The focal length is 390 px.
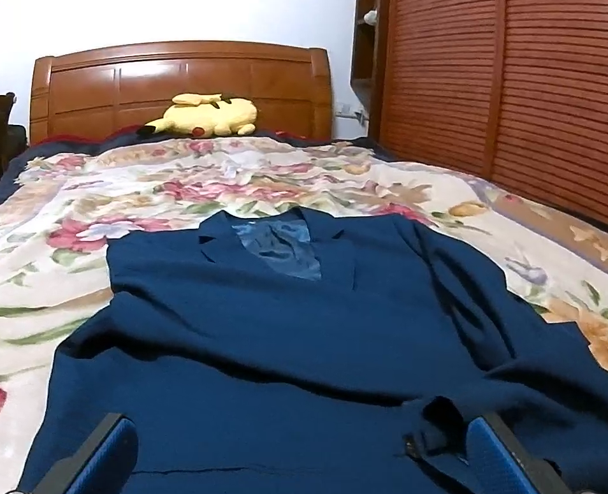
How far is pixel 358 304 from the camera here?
356 millimetres

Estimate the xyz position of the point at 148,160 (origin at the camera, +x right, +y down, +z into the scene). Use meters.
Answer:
(-0.488, -0.289, 1.176)

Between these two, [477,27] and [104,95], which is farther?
[104,95]

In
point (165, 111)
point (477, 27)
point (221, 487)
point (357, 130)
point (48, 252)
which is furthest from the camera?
point (357, 130)

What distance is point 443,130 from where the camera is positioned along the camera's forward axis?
3.887 feet

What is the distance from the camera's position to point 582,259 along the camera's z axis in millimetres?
529

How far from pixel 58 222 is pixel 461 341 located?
0.590 meters

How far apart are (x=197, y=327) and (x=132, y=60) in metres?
1.566

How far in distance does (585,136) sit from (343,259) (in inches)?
28.08

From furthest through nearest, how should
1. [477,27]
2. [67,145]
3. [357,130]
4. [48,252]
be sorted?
[357,130] → [67,145] → [477,27] → [48,252]

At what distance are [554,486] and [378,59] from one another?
5.327 ft

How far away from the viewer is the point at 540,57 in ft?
2.631

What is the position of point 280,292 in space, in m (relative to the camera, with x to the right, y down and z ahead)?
(-0.022, 0.042, 0.360)

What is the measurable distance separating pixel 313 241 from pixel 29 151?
1.272 metres

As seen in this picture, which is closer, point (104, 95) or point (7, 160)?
point (7, 160)

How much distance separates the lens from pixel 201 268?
1.240 feet

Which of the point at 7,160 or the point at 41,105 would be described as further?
the point at 41,105

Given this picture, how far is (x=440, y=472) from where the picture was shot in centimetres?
17.5

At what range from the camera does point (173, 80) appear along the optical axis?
1501 mm

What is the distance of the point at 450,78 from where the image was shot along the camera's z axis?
1130mm

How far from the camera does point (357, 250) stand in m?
0.489

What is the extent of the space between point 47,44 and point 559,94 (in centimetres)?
186.2

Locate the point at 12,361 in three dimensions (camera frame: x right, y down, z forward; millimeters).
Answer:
(-234, 80, 243)
